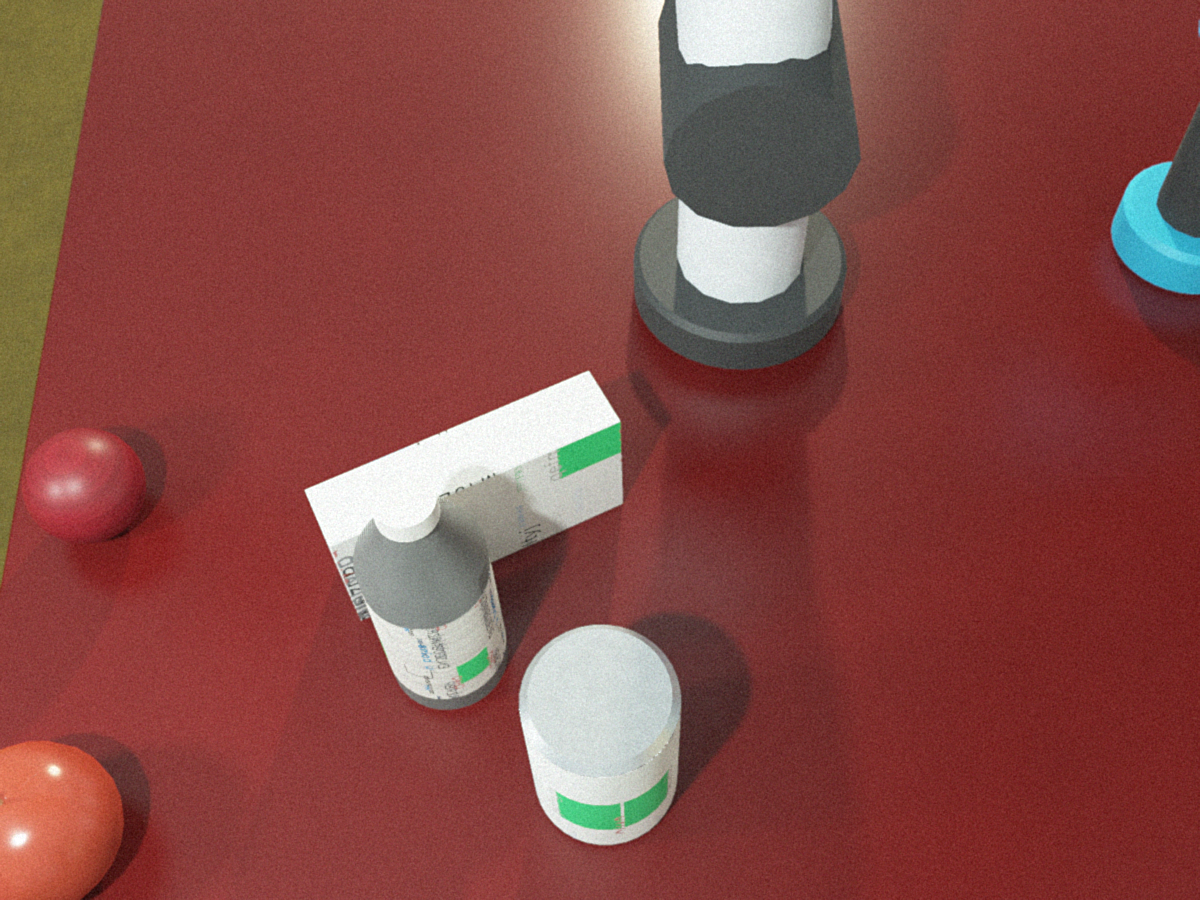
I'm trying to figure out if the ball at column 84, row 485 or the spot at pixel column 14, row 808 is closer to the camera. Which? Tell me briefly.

The closer one is the spot at pixel column 14, row 808.

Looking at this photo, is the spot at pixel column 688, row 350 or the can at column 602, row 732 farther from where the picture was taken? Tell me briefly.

That's the spot at pixel column 688, row 350.

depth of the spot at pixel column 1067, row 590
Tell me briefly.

0.740 m.

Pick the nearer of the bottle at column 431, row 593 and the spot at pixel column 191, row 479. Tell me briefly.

The bottle at column 431, row 593 is closest.

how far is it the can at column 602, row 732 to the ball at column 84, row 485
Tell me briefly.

About 0.336 m, straight-line.

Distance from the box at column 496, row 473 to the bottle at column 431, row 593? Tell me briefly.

Around 0.100 m, point to point.

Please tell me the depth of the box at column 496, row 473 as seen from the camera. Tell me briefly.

The camera is 0.690 m from the box at column 496, row 473.

